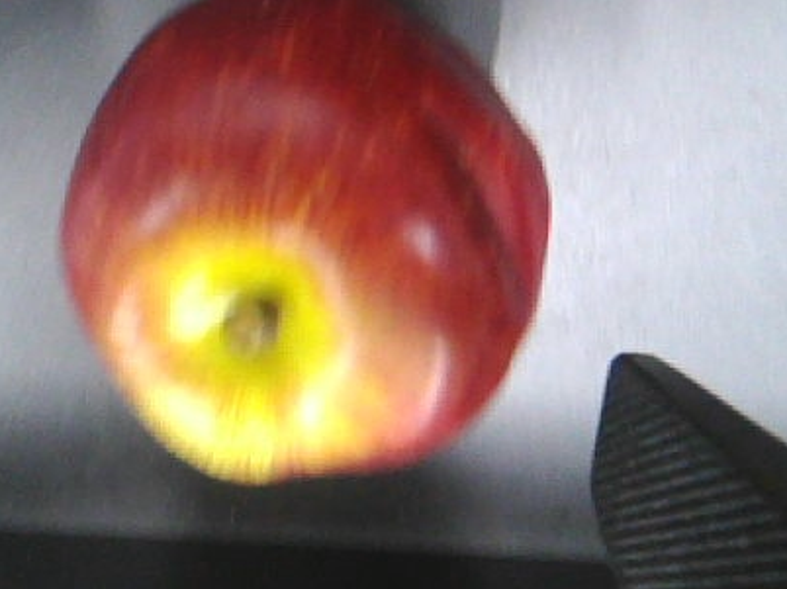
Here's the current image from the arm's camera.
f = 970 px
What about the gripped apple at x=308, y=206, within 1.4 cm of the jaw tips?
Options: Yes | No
No
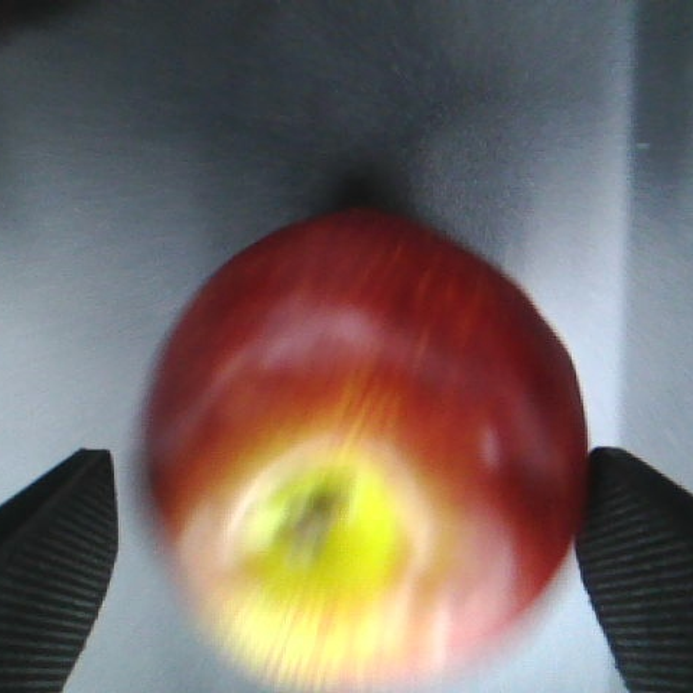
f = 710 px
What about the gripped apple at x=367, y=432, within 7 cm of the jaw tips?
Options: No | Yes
Yes
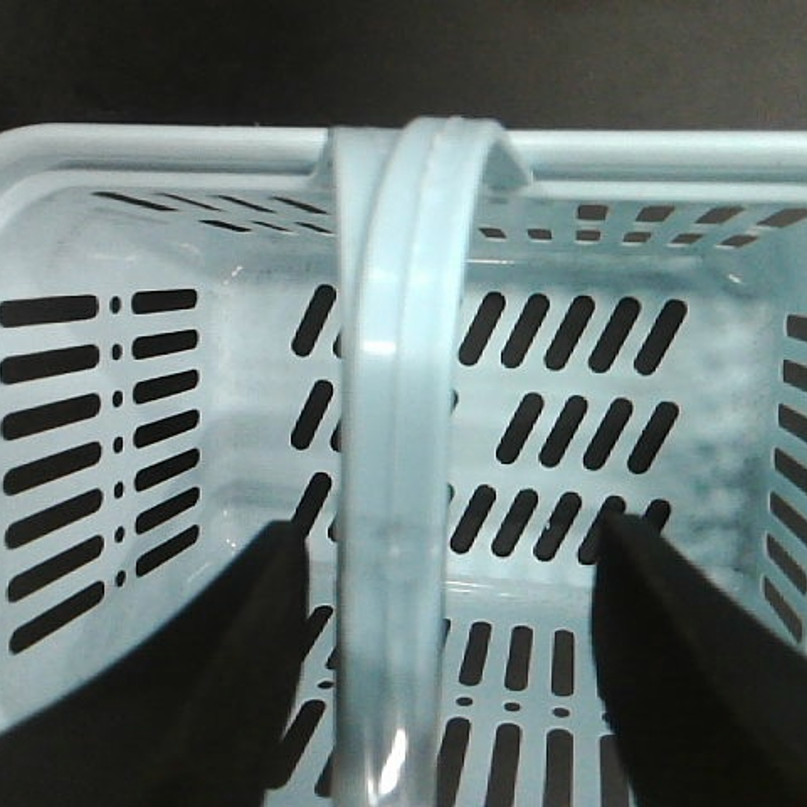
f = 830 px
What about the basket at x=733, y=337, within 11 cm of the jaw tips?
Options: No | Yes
No
